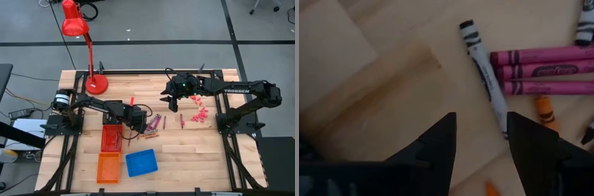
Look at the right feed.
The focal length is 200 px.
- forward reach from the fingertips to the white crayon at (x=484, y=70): 1.5 centimeters.
